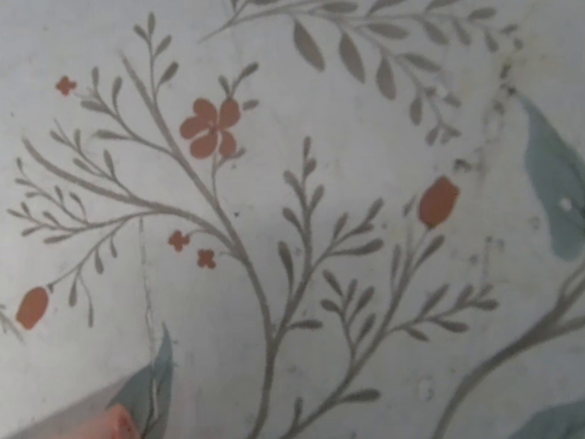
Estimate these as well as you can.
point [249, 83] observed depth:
108 mm
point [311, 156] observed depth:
106 mm
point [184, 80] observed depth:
106 mm
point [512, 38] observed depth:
114 mm
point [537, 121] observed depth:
112 mm
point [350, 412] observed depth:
98 mm
